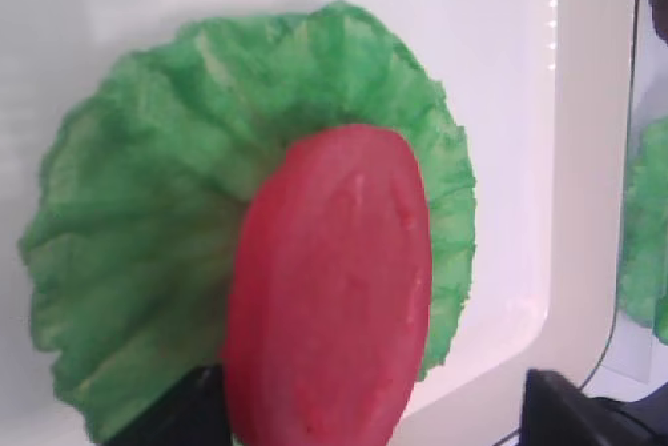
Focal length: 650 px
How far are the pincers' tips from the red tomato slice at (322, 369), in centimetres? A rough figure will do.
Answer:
Approx. 1 cm.
